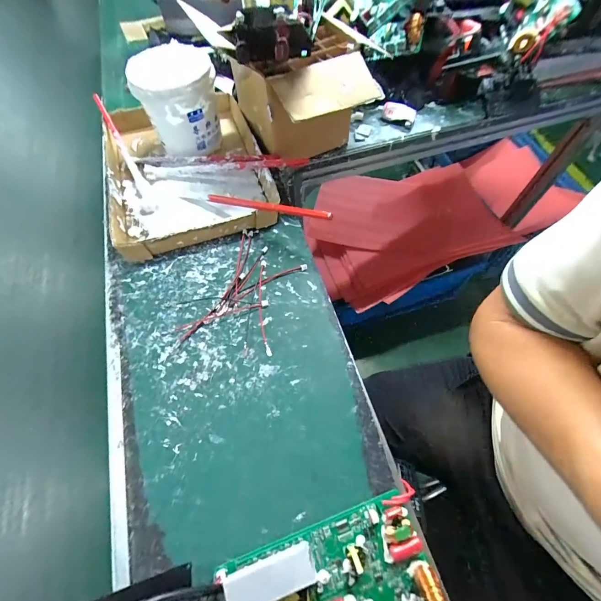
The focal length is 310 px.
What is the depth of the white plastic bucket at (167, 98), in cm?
50.4
